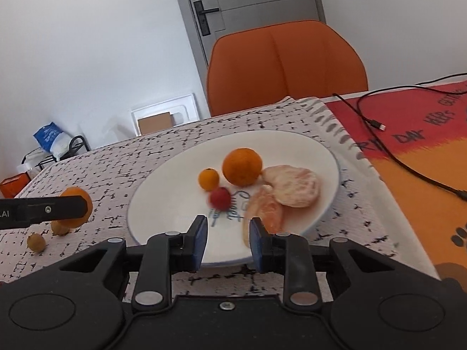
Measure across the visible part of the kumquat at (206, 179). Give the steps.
True span ≈ 2.5 cm
Opposite edges: (199, 185), (218, 173)
Apparent span = √((218 - 199)² + (185 - 173)²) = 22 px
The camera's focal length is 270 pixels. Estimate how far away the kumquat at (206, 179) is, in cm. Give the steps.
Distance from the camera = focal length × true span / apparent span = 270 × 2.5 / 22 = 30.7 cm
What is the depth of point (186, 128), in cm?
52.6
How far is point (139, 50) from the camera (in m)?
1.590
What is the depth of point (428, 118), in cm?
33.3
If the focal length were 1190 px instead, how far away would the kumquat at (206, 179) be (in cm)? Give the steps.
Distance from the camera = focal length × true span / apparent span = 1190 × 2.5 / 22 = 135.2 cm
